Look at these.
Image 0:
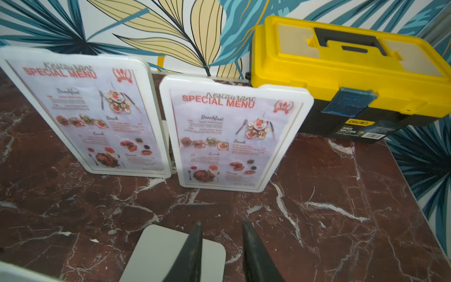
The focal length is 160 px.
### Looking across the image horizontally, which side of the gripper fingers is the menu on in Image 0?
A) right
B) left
B) left

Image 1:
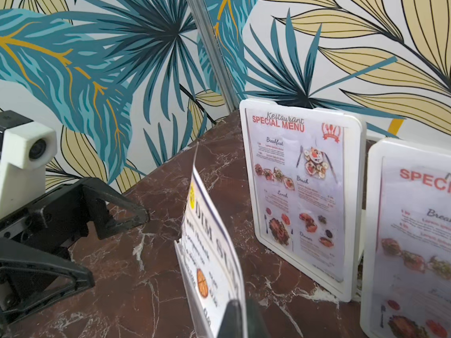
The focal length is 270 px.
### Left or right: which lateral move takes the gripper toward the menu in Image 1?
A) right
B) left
A) right

